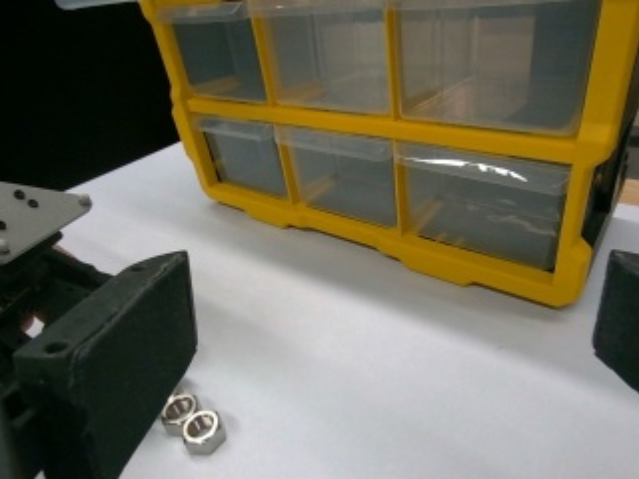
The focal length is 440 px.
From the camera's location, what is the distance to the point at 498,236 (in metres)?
0.295

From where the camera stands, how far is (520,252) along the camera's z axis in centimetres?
28.9

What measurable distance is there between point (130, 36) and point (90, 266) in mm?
1038

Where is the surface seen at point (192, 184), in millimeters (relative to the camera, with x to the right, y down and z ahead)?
(-159, -70, 564)

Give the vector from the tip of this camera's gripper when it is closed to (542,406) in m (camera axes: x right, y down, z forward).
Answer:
(0.103, 0.085, 0.115)

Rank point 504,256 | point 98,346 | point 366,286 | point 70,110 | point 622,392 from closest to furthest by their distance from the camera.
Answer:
1. point 98,346
2. point 622,392
3. point 504,256
4. point 366,286
5. point 70,110

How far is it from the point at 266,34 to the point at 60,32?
90.3 centimetres

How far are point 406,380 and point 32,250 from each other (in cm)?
21.6

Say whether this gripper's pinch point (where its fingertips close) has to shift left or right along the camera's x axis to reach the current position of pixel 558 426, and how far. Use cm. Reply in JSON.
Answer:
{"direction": "right", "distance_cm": 10.6}

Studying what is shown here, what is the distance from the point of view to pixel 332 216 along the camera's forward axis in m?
0.390

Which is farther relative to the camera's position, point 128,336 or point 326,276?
point 326,276

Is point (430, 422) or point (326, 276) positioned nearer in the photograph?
point (430, 422)

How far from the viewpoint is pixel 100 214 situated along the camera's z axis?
1.752 feet

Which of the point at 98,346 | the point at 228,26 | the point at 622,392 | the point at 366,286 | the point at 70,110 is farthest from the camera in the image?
the point at 70,110

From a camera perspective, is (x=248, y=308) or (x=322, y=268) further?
(x=322, y=268)

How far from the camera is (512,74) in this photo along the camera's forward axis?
23.6 cm

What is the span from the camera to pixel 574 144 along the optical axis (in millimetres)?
224

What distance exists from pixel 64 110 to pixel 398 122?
101.9 cm

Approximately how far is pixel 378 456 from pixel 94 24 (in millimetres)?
1171

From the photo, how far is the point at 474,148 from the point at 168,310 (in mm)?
228

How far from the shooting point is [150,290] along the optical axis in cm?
8.0

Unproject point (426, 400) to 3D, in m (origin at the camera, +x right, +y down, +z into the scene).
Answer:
(0.061, 0.092, 0.243)

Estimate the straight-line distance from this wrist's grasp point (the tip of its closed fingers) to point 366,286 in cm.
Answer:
22.9

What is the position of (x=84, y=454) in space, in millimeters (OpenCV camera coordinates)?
(-34, 31, 65)

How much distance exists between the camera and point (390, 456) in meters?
0.220

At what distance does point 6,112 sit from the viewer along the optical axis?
3.210 feet

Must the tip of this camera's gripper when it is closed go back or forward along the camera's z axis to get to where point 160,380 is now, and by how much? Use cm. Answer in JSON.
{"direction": "back", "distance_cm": 2.9}
